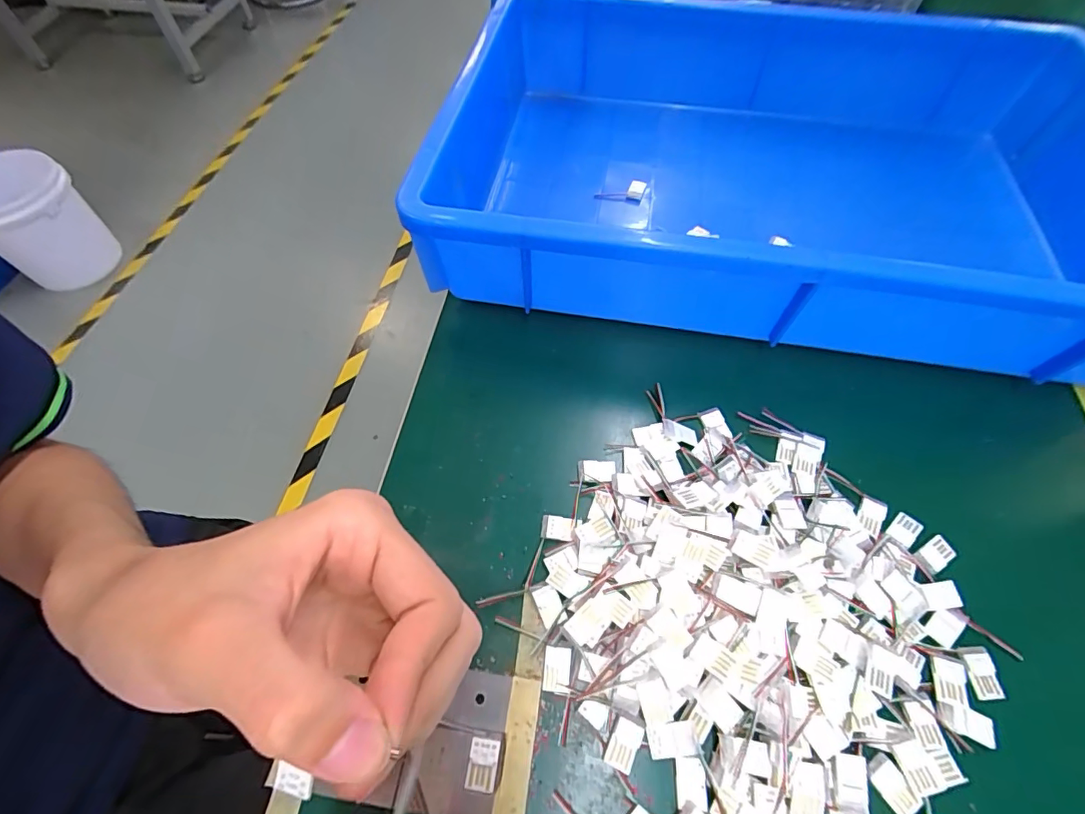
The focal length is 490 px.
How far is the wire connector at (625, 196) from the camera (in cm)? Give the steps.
Opposite edges: (594, 194), (641, 202)
Physical span ≈ 3.5 cm
Span in pixels = sqrt((641 - 594)^2 + (202 - 194)^2) = 48 px
Depth = focal length * physical span / span in pixels = 490 * 3.5 / 48 = 35.7 cm
